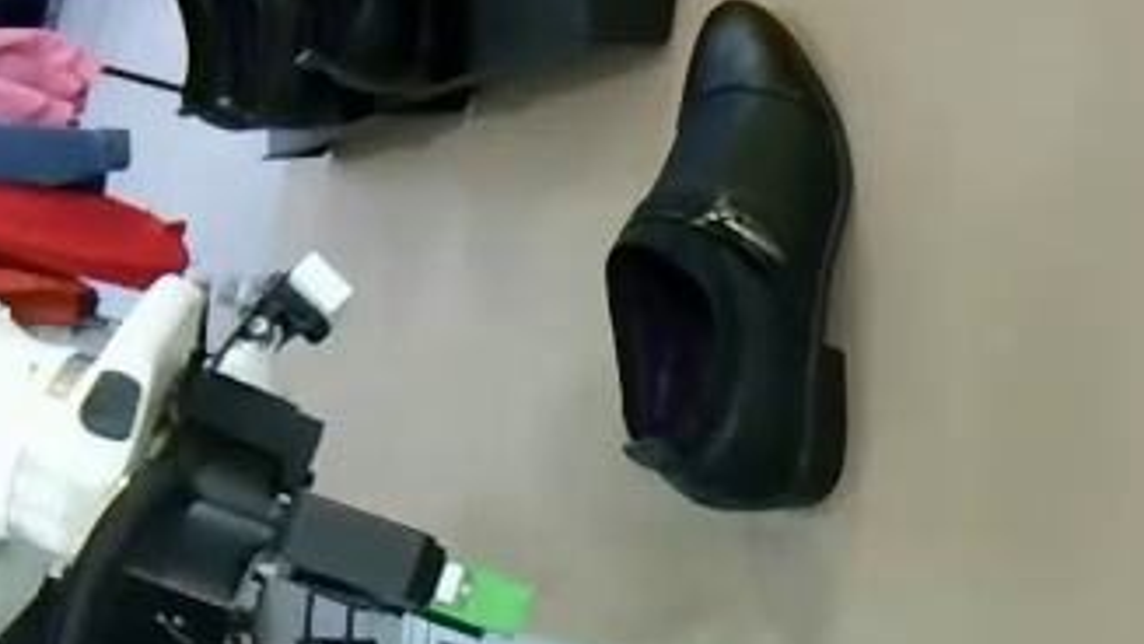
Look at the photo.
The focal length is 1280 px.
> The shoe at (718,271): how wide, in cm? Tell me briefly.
The shoe at (718,271) is approximately 10.3 cm in width.
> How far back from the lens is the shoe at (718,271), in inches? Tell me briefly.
Looking through the camera, the shoe at (718,271) is about 22.3 in away.
